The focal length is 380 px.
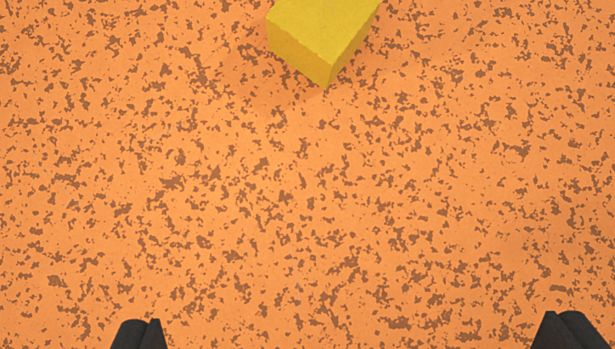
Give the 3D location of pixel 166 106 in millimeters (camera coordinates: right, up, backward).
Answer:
(-65, 31, -173)

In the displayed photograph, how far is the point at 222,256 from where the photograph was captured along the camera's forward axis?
16.9 centimetres

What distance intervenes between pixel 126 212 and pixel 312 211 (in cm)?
8.3

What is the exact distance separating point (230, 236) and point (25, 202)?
93 mm

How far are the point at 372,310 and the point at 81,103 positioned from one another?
0.160 m

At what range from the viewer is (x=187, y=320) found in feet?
0.545

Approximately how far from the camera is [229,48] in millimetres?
176

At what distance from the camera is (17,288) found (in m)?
0.164

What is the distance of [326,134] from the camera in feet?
0.573

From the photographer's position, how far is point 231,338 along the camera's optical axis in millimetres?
166

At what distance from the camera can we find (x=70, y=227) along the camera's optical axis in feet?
0.548

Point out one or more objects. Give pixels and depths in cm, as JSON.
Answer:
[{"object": "cube", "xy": [320, 22], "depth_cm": 14.5}]

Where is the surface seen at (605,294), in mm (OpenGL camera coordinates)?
(130, -52, -174)

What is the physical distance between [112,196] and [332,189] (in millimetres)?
99

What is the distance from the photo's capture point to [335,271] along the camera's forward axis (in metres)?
0.170
